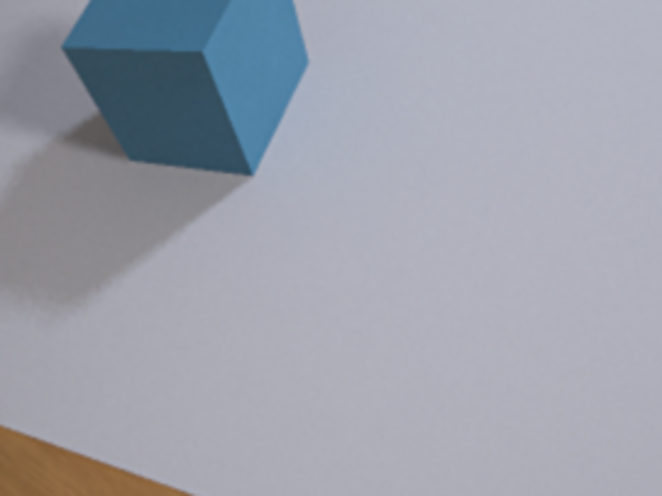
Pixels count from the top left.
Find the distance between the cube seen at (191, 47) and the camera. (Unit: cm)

about 23.8cm

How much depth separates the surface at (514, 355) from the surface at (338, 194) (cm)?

about 4.9cm

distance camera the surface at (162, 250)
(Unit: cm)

about 27.0cm

